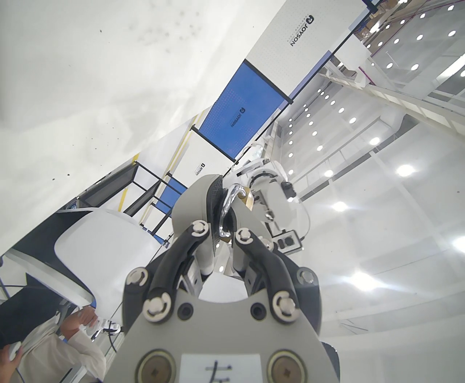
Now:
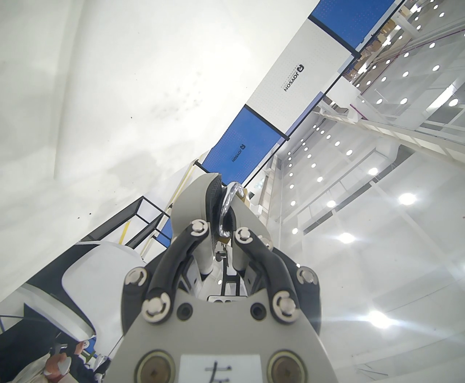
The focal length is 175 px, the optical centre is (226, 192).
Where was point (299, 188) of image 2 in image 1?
[298, 157]
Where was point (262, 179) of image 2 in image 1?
[261, 147]
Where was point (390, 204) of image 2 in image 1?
[387, 175]
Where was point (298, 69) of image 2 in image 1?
[308, 21]
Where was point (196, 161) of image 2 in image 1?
[193, 125]
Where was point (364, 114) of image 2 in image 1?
[372, 79]
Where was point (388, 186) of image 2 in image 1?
[388, 157]
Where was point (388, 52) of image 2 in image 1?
[403, 10]
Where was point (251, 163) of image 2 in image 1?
[251, 128]
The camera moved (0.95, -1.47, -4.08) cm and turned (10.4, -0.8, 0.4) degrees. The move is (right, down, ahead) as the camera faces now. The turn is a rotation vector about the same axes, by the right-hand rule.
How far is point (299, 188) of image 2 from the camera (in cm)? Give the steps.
Same point in image 1: (298, 157)
Lens distortion: small
Corrected for the turn = (298, 157) rotated by (-10.4, 0.8, -0.4) degrees = (299, 189)
Parallax in y = 189 - 188 = 1 px, too small to triangulate
Depth by eye ≈ 1156.5 cm
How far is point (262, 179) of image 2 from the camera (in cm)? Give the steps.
Same point in image 1: (261, 147)
Lens distortion: small
Corrected for the turn = (261, 147) rotated by (-10.4, 0.8, -0.4) degrees = (262, 179)
Parallax in x = 262 - 262 = 0 px, too small to triangulate
Depth by eye ≈ 1216.5 cm
